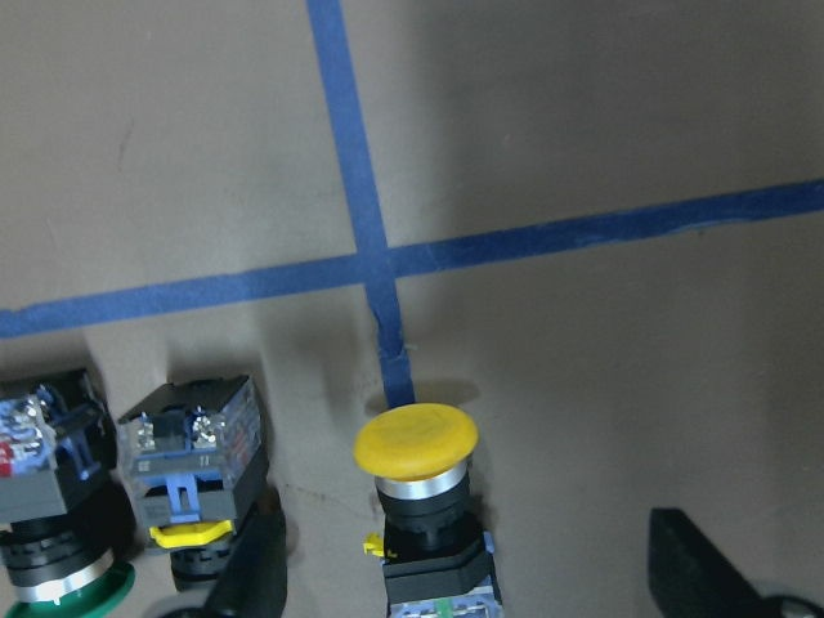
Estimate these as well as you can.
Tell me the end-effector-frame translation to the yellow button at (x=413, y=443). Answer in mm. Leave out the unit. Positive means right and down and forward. -13, -16, +18
